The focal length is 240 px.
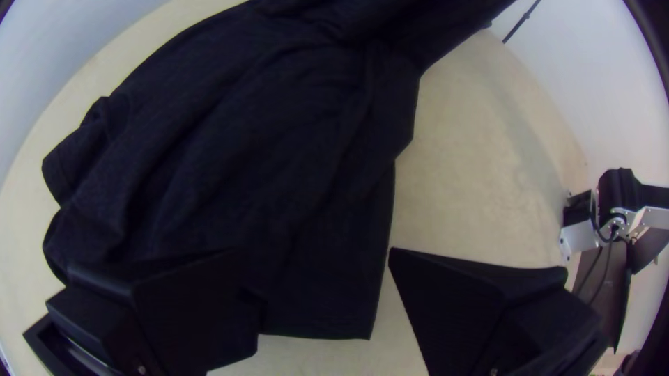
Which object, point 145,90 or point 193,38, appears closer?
point 145,90

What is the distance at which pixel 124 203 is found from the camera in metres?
0.133

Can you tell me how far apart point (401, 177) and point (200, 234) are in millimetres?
155

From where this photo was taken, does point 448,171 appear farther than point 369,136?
Yes

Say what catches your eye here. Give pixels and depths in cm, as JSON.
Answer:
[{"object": "black cloth", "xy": [251, 160], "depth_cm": 15.5}]

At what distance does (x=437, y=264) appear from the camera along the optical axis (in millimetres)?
69

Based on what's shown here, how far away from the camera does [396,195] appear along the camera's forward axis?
183mm

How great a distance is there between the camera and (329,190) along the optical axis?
15.7 cm

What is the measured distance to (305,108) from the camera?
0.166m

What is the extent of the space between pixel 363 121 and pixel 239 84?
0.099 m

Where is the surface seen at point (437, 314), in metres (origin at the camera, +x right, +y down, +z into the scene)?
(0.041, 0.041, 0.067)

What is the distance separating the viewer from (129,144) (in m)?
0.146

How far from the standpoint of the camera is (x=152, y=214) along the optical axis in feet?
0.465

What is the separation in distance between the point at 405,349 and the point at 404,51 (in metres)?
0.280

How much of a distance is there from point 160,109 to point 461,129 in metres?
0.281

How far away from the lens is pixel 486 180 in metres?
0.199

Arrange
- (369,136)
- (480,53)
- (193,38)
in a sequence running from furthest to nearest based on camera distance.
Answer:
(480,53), (193,38), (369,136)

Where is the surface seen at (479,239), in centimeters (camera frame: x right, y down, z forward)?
(14.8, 4.3, 18.1)
